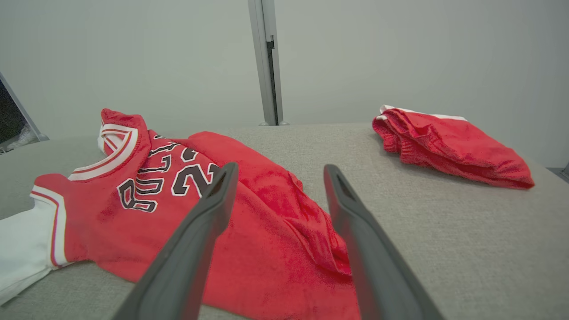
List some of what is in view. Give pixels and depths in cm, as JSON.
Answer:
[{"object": "garment", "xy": [146, 209], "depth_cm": 23.5}]

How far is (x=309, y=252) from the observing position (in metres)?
0.17

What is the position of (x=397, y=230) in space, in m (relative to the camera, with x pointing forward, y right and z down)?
(0.204, 0.107, 0.069)

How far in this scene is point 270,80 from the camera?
0.68 metres

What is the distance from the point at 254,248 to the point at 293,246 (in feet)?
0.11

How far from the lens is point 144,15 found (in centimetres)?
60.2

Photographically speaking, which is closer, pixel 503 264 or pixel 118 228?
pixel 503 264

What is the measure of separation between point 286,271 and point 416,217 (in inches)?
5.58

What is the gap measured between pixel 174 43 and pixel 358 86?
1.850 ft

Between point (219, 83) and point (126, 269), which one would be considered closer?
point (126, 269)

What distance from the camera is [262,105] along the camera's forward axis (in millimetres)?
719

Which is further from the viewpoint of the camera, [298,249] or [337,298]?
[298,249]

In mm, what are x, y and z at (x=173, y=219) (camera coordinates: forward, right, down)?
(218, -111, 63)

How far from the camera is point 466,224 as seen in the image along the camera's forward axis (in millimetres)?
205

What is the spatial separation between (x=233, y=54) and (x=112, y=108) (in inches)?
20.18

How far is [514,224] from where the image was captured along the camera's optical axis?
0.657 ft

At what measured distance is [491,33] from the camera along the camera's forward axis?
0.54 m

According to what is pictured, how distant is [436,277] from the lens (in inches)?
6.58
